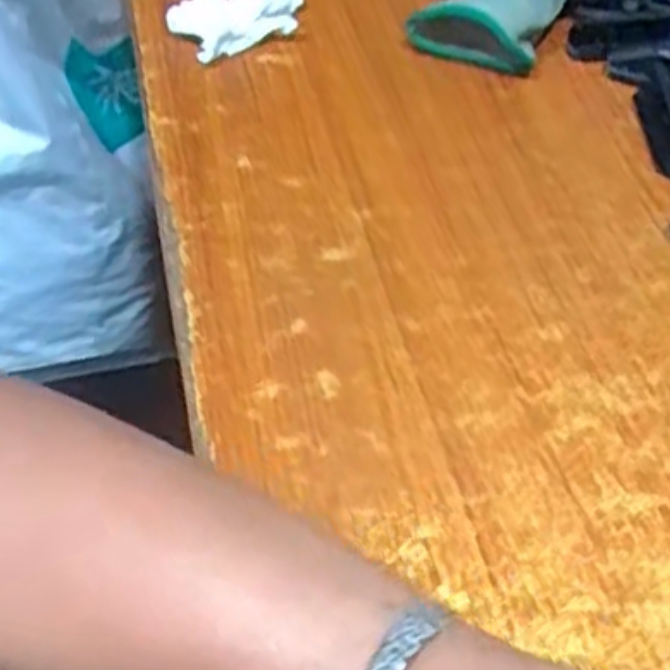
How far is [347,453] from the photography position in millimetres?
373

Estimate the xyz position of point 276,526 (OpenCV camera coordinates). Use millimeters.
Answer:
(-16, 51, 269)

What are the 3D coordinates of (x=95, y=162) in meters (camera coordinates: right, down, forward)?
(-0.189, -0.136, 0.800)

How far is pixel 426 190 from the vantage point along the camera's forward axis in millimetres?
486

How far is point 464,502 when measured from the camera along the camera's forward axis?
1.182 feet

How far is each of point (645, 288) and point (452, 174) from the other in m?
0.11

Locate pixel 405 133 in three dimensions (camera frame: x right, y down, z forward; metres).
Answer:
(0.036, -0.102, 0.521)

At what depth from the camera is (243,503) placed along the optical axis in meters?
0.28

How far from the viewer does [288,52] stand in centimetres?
56.5

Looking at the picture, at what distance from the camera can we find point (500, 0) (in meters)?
0.55

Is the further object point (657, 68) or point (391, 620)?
point (657, 68)

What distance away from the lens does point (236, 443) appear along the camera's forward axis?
1.221ft

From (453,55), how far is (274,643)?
406 mm

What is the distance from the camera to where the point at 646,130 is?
1.721 ft

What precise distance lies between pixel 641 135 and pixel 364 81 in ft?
0.48

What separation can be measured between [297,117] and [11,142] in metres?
0.34

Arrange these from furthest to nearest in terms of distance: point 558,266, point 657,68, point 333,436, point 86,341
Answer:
point 86,341 → point 657,68 → point 558,266 → point 333,436

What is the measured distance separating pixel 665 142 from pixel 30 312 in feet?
1.80

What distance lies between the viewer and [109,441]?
11.21 inches

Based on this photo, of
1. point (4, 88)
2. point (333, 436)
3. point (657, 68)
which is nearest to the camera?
point (333, 436)

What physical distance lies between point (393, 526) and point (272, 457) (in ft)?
0.17

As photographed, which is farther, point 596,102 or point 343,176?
point 596,102

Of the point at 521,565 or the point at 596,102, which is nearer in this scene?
the point at 521,565
